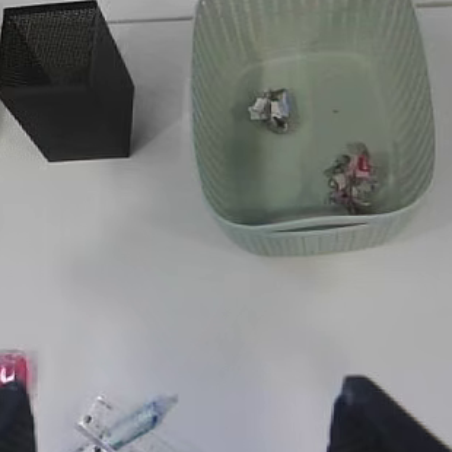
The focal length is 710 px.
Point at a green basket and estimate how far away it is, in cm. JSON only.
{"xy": [331, 35], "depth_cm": 57.3}
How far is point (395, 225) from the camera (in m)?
0.45
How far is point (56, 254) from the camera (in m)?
0.57
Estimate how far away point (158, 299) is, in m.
0.54
